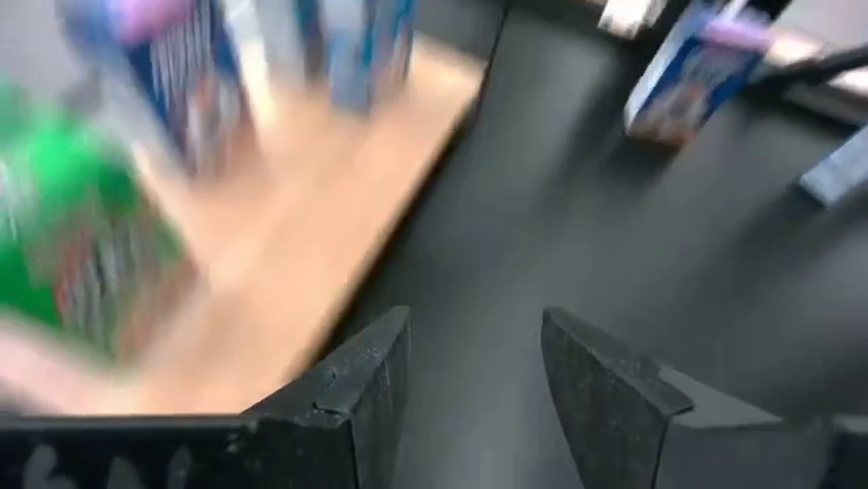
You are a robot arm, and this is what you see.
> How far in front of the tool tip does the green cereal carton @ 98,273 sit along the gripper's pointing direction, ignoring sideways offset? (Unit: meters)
0.086
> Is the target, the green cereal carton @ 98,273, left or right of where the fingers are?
left
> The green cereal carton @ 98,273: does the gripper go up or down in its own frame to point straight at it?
down
